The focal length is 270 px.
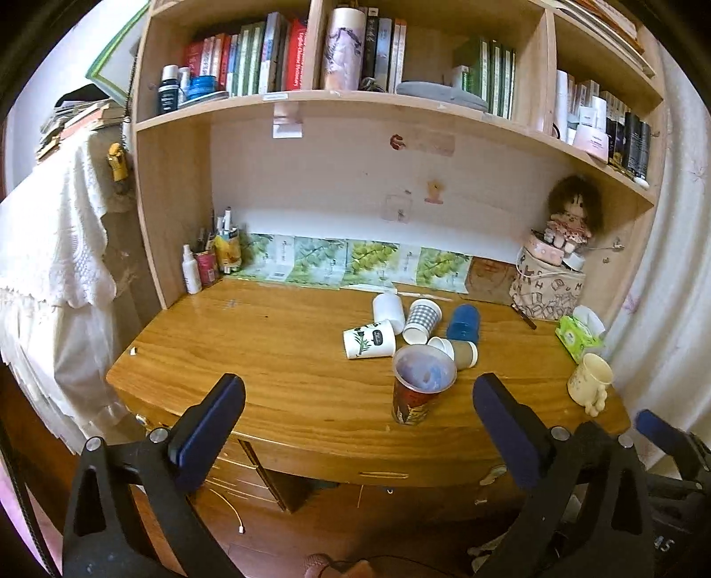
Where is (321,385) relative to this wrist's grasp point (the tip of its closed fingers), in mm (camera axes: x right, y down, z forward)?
(-60, 117, 320)

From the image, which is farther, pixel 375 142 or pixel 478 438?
pixel 375 142

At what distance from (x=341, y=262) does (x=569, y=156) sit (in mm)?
783

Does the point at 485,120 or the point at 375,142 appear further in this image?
the point at 375,142

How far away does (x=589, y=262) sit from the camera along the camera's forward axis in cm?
57.5

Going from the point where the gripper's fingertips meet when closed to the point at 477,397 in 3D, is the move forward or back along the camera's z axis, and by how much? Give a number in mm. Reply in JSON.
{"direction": "back", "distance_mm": 30}

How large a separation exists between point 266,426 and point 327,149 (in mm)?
640

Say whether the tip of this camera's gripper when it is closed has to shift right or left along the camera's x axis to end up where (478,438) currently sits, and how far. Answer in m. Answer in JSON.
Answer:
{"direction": "right", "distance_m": 0.198}

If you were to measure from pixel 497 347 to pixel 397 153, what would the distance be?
535mm

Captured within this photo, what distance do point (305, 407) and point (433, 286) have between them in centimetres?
53.0

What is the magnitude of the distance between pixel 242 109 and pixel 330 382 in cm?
72.4

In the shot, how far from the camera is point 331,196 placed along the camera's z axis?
0.701 m

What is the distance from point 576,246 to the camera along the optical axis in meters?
0.567

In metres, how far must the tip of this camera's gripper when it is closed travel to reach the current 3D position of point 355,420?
0.310

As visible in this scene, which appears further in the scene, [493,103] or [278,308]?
[278,308]

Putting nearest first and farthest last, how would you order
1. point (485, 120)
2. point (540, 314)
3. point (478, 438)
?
1. point (485, 120)
2. point (478, 438)
3. point (540, 314)

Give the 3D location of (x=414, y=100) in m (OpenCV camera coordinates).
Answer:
(0.085, -0.286, 0.316)

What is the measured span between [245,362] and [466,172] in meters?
0.693

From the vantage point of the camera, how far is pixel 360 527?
73.6cm

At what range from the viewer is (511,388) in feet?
1.500

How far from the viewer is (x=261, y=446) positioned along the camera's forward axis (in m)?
0.361

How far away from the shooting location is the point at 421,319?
542 millimetres

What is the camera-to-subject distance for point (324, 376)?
470 millimetres

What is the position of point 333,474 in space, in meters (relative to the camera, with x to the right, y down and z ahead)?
(-0.040, 0.319, 0.416)

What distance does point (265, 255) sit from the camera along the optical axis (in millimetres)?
810

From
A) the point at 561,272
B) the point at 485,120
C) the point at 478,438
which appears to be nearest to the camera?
the point at 485,120

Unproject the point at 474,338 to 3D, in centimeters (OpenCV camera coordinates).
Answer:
(24.9, 8.6, 53.3)
